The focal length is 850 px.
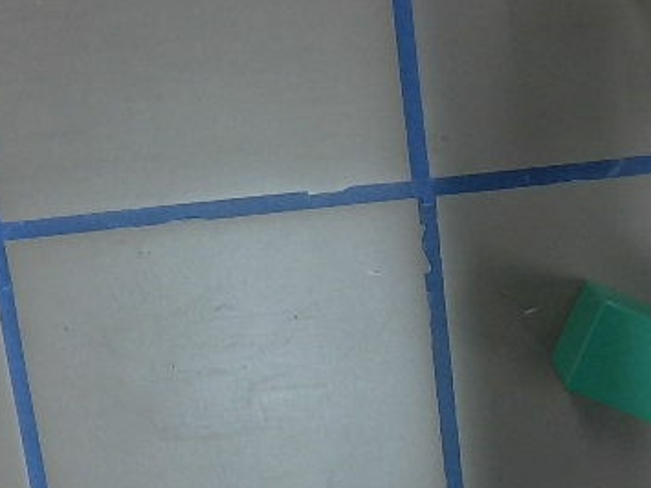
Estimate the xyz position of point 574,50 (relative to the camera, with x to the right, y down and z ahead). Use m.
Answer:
(0.130, -0.101, 0.435)

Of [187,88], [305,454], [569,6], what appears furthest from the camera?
[305,454]

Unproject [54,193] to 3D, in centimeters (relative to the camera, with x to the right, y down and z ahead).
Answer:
(-14.8, -2.8, 47.7)

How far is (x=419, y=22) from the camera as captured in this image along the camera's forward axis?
1.447 ft

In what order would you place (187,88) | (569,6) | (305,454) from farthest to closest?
(305,454), (187,88), (569,6)

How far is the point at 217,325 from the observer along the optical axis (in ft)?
1.580

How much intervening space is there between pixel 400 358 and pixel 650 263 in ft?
0.480

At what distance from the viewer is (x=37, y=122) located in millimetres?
471

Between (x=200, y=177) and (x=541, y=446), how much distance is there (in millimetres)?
243

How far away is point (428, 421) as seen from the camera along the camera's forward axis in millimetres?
479

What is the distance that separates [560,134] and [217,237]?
19.4 cm

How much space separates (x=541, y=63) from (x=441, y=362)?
17.2cm

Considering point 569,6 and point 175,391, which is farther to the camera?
point 175,391

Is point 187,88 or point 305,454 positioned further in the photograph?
point 305,454

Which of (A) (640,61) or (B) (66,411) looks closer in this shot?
(A) (640,61)

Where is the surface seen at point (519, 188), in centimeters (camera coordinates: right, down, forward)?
(10.4, -3.0, 45.1)

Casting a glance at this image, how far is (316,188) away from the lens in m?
0.462

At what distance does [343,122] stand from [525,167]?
0.100m

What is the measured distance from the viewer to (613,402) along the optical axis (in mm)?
416

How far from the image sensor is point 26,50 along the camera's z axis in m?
0.464

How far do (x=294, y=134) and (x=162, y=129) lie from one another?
7.1 cm

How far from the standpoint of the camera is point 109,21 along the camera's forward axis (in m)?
0.457

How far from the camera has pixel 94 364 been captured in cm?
49.3
